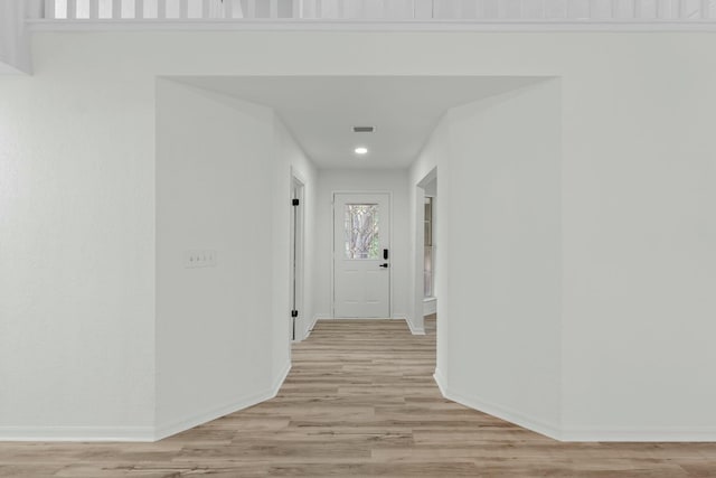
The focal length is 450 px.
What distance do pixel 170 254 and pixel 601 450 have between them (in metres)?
2.92

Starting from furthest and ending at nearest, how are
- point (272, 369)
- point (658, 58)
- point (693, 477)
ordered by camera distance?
point (272, 369) → point (658, 58) → point (693, 477)

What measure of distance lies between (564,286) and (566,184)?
643 mm

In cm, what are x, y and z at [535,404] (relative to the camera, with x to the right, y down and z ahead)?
(117, 109, 294)

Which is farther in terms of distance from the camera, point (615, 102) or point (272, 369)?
point (272, 369)

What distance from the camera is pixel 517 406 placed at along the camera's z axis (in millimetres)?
3039

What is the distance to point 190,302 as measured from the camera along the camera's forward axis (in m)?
3.00

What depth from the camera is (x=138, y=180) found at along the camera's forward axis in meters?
2.80

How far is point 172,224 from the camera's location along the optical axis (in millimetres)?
2898

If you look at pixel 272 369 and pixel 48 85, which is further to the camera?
pixel 272 369

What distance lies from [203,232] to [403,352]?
2720mm

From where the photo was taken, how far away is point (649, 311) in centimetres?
280

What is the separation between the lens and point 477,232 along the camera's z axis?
10.8 feet

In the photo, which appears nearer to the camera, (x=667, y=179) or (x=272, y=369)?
(x=667, y=179)

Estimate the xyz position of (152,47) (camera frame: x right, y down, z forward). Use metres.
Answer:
(-1.30, -1.21, 2.81)

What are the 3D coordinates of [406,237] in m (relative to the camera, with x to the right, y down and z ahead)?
(0.74, -0.02, 6.81)

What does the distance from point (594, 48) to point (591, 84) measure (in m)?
0.23

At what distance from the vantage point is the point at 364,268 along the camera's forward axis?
22.4 ft

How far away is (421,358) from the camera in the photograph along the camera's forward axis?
462cm

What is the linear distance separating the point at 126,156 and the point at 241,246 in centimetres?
96

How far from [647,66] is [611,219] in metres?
0.98

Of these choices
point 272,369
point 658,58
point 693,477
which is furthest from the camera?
point 272,369

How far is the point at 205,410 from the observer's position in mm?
3062
